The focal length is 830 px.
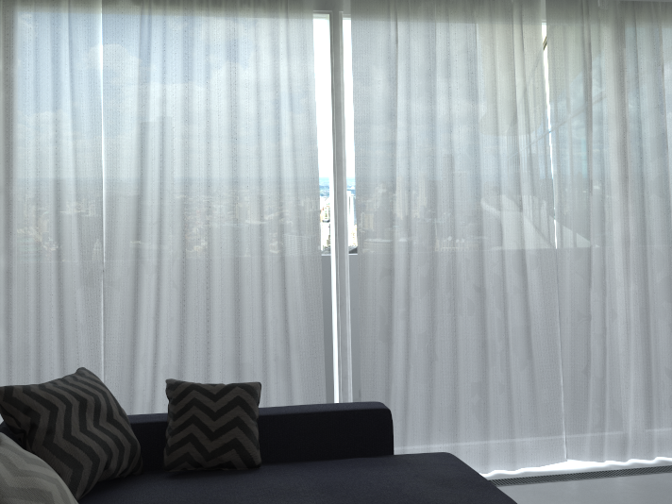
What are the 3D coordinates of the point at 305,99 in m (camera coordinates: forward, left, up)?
(4.35, 0.16, 0.81)

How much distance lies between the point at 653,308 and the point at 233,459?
2605mm

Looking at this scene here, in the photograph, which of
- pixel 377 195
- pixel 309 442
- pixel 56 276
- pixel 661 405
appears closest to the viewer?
pixel 309 442

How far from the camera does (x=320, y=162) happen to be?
4.49 meters

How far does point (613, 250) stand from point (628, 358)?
0.59 m

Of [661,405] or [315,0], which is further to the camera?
[661,405]

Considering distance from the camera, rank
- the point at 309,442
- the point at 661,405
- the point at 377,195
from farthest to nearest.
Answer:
the point at 661,405
the point at 377,195
the point at 309,442

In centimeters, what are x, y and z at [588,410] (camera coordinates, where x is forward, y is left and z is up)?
(461, -136, -84)

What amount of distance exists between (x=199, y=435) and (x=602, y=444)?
2.33 meters

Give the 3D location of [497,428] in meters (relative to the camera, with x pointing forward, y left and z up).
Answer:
(4.56, -0.86, -0.94)

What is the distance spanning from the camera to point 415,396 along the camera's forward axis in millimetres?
4479

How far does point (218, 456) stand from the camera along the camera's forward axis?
3.44 meters

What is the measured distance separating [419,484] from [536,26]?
8.56 feet

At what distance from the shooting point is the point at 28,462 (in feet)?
7.82

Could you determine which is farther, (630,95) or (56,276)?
(630,95)

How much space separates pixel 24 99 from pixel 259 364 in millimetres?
1795

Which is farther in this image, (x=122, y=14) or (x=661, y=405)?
(x=661, y=405)

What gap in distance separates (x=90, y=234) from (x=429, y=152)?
71.0 inches

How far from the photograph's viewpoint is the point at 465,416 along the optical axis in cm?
453

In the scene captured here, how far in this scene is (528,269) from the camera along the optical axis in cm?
459

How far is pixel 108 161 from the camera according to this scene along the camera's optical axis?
417 cm

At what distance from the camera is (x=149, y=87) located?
13.7 ft

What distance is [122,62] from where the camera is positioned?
4171mm
